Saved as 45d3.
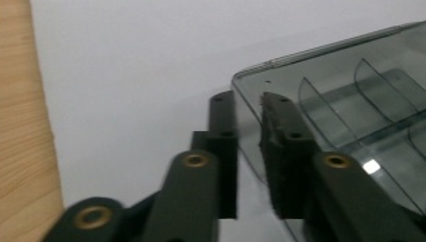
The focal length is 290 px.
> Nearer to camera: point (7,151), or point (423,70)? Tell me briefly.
Point (7,151), it seems.
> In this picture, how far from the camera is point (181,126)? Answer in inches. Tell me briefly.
I'd estimate 8.2 inches.
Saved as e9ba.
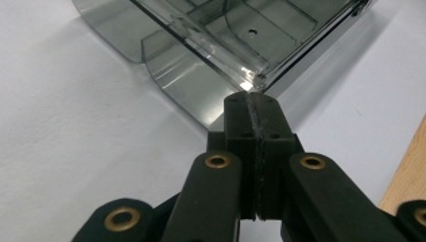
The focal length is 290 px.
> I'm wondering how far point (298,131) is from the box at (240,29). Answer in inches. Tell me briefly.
3.0 inches
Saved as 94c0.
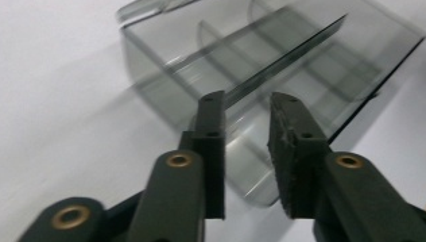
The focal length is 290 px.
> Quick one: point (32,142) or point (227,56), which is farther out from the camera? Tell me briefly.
It's point (227,56).
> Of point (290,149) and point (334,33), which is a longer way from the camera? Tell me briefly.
It would be point (334,33).
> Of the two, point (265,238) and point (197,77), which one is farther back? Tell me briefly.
Probably point (197,77).
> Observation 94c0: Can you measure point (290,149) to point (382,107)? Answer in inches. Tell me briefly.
Just about 7.3 inches.
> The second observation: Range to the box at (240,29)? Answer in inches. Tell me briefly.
It's about 7.3 inches away.
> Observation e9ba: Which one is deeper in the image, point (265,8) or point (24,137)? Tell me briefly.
That would be point (265,8).
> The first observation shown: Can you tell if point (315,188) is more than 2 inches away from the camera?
yes
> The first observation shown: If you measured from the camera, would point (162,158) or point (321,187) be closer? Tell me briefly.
I'd say point (321,187).
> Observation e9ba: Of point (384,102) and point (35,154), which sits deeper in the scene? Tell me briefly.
Point (384,102) is the more distant one.
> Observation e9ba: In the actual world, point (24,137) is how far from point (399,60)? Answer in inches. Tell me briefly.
Estimated: 9.2 inches.
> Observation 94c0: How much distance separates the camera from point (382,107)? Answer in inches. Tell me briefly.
Roughly 8.9 inches.
